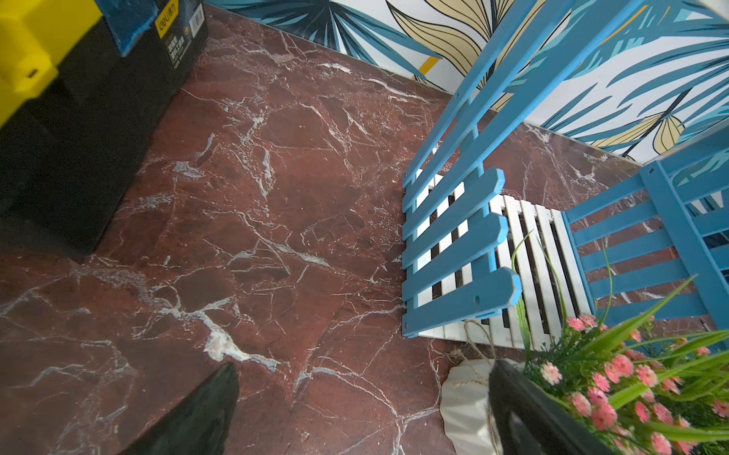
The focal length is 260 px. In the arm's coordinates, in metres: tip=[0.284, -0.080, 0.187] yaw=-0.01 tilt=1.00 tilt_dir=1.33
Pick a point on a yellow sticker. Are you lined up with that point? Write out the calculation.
Yellow sticker: at (163, 22)
Going straight down, the gripper lands at: (300, 370)
Error right in the picture ≈ -0.184 m
Error up in the picture ≈ 0.299 m
Picture right, in the arm's axes = (cos(yaw), sin(yaw)) = (cos(-0.01), sin(-0.01)) = (1.000, -0.010)
Picture up, in the arm's axes = (-sin(yaw), cos(yaw)) = (0.010, 1.000)
Move = error right * picture right + error up * picture up = -0.184 * (1.000, -0.010) + 0.299 * (0.010, 1.000) = (-0.181, 0.301) m
Target = tip + move = (0.284, -0.080) + (-0.181, 0.301) = (0.103, 0.221) m
Length of the move = sqrt((-0.181)^2 + 0.301^2) = 0.351 m
Lined up (within 0.02 m)? 0.351 >= 0.02, so no
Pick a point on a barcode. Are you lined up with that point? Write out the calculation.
Barcode: at (198, 18)
Going straight down, the gripper lands at: (300, 370)
Error right in the picture ≈ -0.178 m
Error up in the picture ≈ 0.376 m
Picture right, in the arm's axes = (cos(yaw), sin(yaw)) = (cos(-0.01), sin(-0.01)) = (1.000, -0.010)
Picture up, in the arm's axes = (-sin(yaw), cos(yaw)) = (0.010, 1.000)
Move = error right * picture right + error up * picture up = -0.178 * (1.000, -0.010) + 0.376 * (0.010, 1.000) = (-0.174, 0.378) m
Target = tip + move = (0.284, -0.080) + (-0.174, 0.378) = (0.110, 0.298) m
Length of the move = sqrt((-0.174)^2 + 0.378^2) = 0.416 m
Lined up (within 0.02 m)? 0.416 >= 0.02, so no
